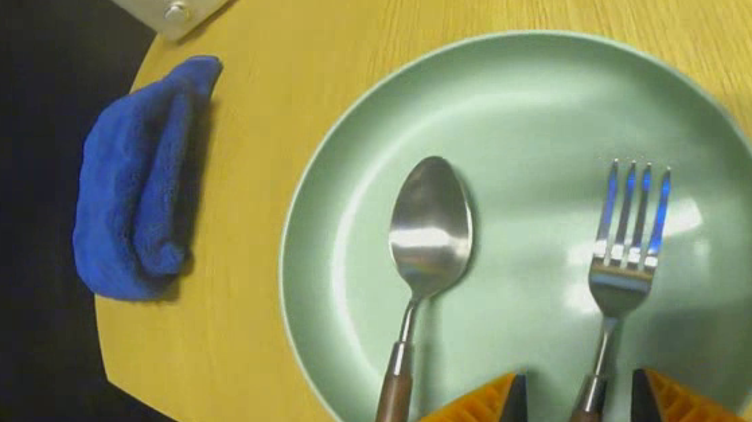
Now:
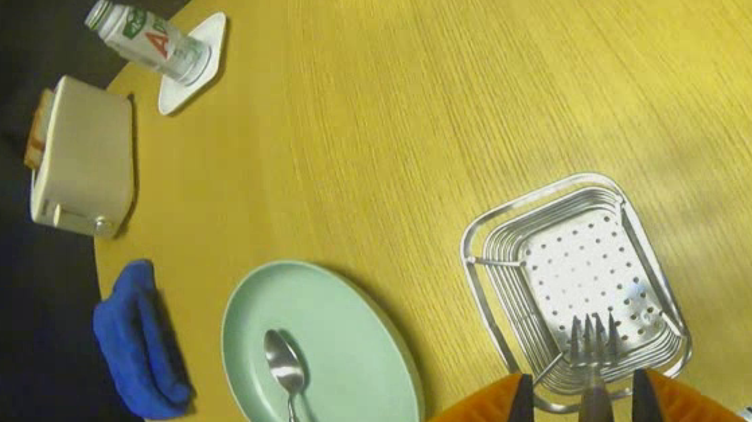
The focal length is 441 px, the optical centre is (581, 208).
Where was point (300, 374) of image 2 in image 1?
[460, 257]
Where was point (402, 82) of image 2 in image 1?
out of view
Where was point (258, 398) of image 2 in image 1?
[330, 298]
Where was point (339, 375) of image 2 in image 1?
[557, 264]
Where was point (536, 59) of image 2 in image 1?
out of view
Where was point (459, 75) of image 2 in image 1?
out of view
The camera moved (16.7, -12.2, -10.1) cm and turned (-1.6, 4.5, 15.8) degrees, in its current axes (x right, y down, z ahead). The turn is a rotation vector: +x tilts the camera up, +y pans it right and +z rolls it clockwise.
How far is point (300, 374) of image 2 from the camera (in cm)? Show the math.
In image 1: (460, 257)
Lens distortion: too large to triangulate
Depth ≈ 27.5 cm
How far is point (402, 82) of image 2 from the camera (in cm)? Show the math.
In image 1: out of view, so can't triangulate
Depth ≈ 32.0 cm
